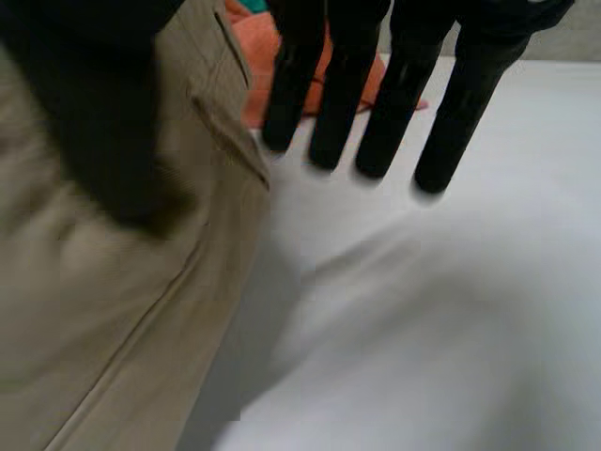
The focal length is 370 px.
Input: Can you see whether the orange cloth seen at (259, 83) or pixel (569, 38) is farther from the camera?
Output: Pixel (569, 38) is deeper.
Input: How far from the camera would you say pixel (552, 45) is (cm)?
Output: Roughly 55.1 centimeters from the viewpoint.
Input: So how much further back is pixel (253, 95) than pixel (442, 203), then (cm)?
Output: That's about 18.4 centimeters.
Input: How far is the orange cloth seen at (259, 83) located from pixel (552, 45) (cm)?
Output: About 45.5 centimeters, straight-line.
